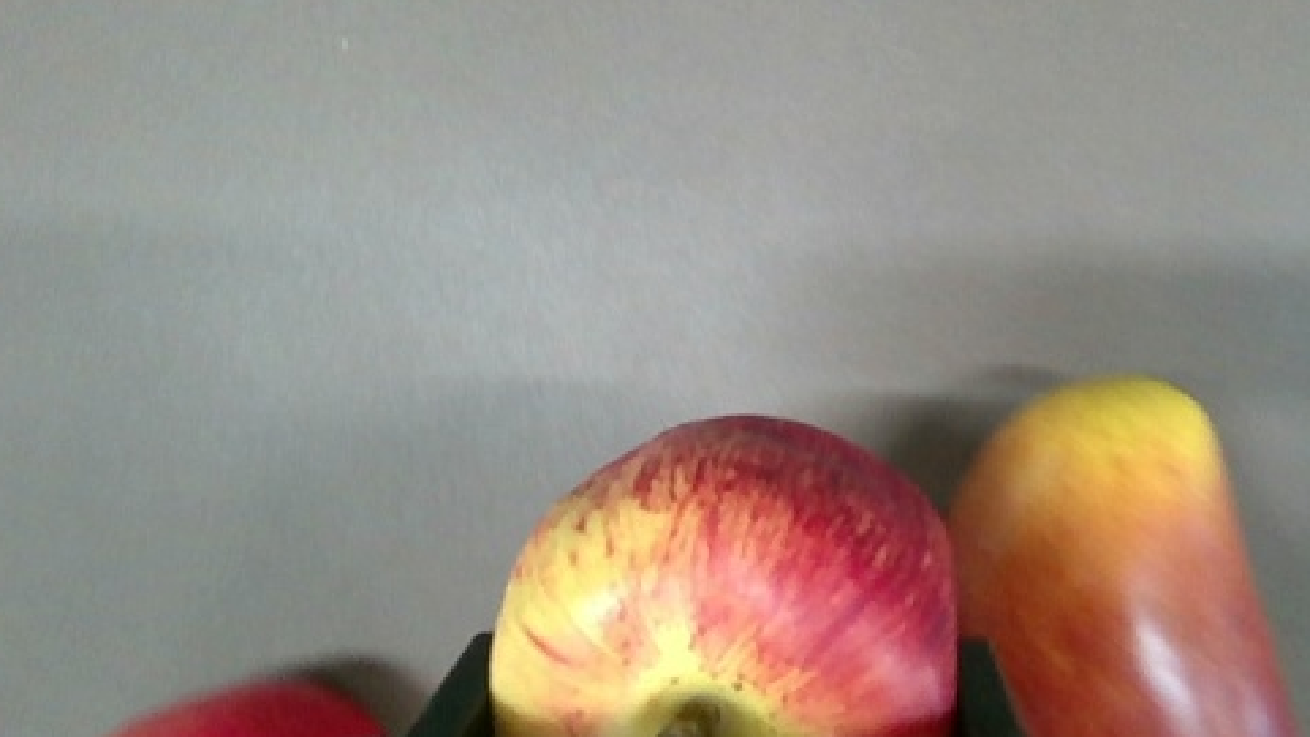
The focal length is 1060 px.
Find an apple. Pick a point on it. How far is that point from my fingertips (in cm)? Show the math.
Where the fingertips would meet: at (730, 720), depth: about 16.4 cm
Apple: at (724, 635), depth: about 12.9 cm
Ahead = object depth - fingertip depth = 12.9 - 16.4 = -3.5 cm
Right of the fingertips: about 0.1 cm
Down from the fingertips: about -2.4 cm
Straight-line distance = sqrt(ahead^2 + right^2 + down^2) = sqrt((-3.5)^2 + 0.1^2 + (-2.4)^2) = 4.2 cm
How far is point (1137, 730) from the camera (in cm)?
18.5
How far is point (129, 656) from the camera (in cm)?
26.5
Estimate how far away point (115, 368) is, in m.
0.27
